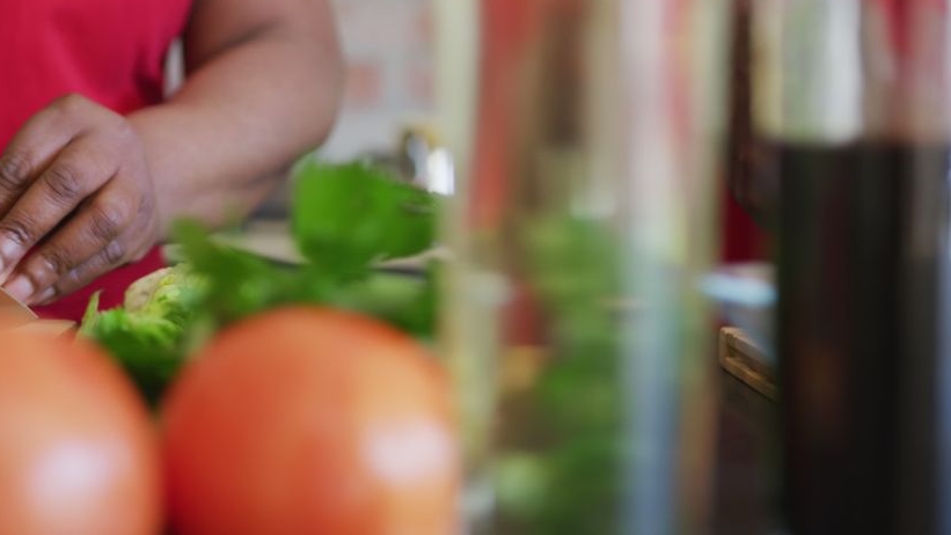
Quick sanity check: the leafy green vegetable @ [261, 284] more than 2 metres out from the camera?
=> no
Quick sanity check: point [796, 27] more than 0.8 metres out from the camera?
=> yes
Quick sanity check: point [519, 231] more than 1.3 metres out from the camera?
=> no
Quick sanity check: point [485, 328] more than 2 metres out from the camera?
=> no
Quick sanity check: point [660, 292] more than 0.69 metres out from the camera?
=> yes
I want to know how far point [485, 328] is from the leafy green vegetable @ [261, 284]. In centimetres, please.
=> approximately 13.2 centimetres
